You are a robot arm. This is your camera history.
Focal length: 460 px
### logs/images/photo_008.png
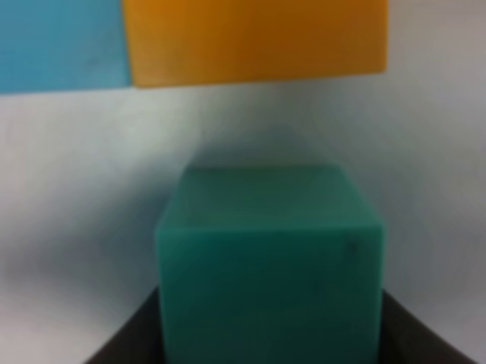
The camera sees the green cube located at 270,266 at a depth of 3.5 in.
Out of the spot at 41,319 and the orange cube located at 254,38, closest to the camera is the orange cube located at 254,38.
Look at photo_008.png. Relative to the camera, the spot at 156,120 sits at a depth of 4.4 in.
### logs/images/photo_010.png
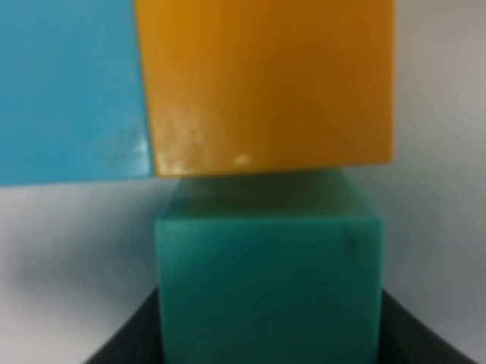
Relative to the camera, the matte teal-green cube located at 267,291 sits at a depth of 3.6 in.
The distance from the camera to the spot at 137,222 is 4.7 in.
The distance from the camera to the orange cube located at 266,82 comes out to 3.2 in.
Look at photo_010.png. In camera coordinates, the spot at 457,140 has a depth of 4.5 in.
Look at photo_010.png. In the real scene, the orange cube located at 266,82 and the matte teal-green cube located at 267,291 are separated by 1.6 in, point to point.
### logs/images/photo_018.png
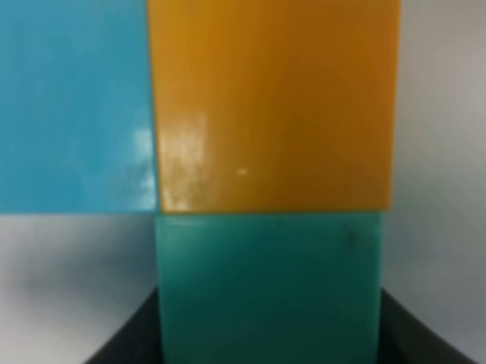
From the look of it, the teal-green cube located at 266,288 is 3.6 in from the camera.
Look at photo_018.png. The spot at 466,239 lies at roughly 4.7 in from the camera.
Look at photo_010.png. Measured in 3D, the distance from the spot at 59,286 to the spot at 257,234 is 2.6 in.
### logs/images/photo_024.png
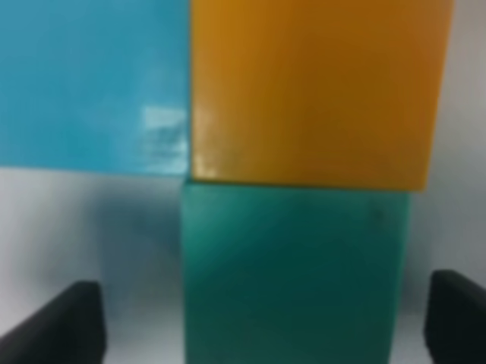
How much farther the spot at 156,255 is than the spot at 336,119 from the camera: 1.6 in.
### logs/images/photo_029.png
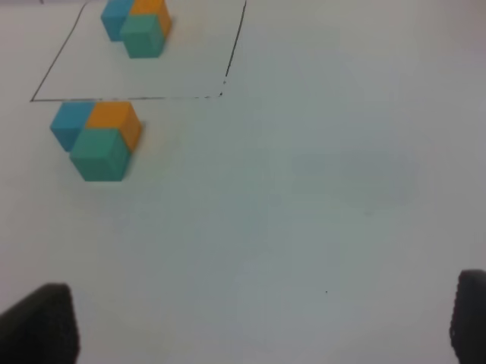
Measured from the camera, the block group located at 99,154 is 18.0 in away.
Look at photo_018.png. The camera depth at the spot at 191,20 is 3.2 in.
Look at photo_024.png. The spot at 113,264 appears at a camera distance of 5.0 in.
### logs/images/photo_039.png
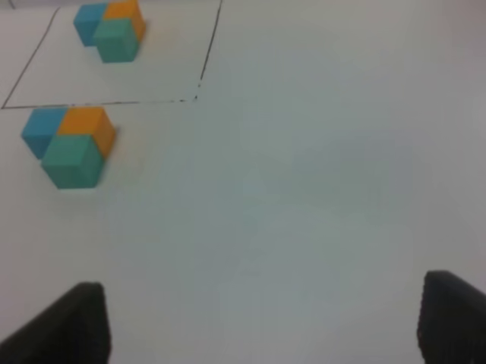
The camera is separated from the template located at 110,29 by 23.1 in.
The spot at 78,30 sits 24.5 in from the camera.
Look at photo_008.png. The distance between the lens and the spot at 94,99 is 4.3 in.
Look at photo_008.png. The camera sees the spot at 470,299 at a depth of 5.0 in.
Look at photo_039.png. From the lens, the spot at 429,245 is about 15.5 in away.
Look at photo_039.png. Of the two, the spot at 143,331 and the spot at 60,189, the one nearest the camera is the spot at 143,331.
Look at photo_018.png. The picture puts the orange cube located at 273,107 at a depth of 3.3 in.
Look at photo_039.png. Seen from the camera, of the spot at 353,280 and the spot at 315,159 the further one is the spot at 315,159.
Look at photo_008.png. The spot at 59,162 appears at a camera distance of 4.5 in.
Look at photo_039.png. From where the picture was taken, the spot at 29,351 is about 3.3 in away.
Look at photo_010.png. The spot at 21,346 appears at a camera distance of 5.1 in.
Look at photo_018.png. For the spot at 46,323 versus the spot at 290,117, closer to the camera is the spot at 290,117.
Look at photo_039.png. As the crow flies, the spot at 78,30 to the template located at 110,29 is 2.5 in.
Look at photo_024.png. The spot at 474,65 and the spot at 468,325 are 2.4 in apart.
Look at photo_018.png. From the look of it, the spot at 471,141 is 4.5 in from the camera.
